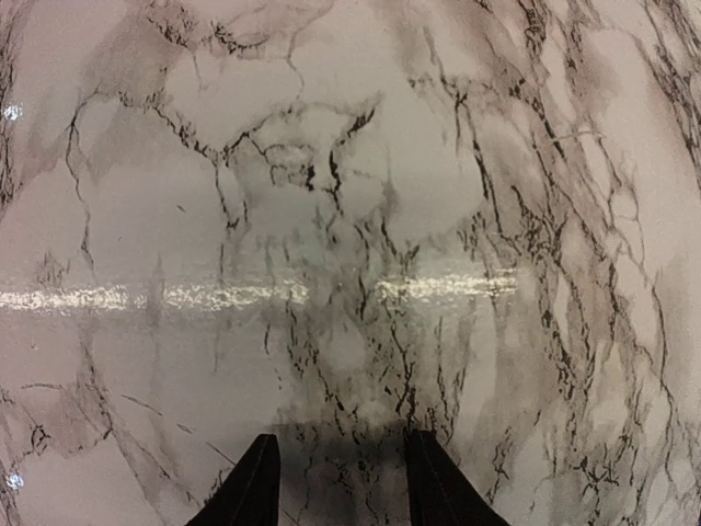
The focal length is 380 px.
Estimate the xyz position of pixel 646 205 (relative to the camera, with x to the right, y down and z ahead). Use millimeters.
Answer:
(103, -18, 98)

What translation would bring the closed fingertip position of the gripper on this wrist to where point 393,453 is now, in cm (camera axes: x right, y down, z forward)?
(1.3, 0.2, 0.1)

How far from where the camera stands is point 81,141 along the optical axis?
0.099 metres

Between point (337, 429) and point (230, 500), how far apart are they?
0.129ft

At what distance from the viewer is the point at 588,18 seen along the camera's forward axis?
0.332 ft

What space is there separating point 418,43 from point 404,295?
7.5 cm

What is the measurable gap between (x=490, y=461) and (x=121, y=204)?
0.436 ft

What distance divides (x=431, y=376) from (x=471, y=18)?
0.365 ft

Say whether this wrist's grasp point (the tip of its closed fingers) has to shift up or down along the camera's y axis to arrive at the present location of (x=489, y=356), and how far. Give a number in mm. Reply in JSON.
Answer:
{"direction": "up", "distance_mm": 25}

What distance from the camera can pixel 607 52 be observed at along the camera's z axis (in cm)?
10.0

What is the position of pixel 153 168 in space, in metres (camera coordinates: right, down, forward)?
(-0.055, -0.027, 0.099)

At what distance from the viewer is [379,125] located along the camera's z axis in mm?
99

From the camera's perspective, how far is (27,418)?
95mm

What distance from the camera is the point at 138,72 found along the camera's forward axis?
0.100 meters

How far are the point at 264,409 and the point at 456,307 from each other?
5.8cm

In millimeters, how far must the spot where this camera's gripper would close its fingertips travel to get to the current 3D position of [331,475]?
9

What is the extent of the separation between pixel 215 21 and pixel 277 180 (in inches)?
2.40

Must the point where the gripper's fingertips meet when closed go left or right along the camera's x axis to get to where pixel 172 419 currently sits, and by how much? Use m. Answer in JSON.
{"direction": "left", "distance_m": 0.050}

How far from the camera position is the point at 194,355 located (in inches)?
3.79

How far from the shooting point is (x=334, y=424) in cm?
9.5

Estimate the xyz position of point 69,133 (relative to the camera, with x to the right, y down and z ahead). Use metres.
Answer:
(-0.091, -0.043, 0.099)

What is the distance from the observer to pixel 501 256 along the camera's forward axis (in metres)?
0.097
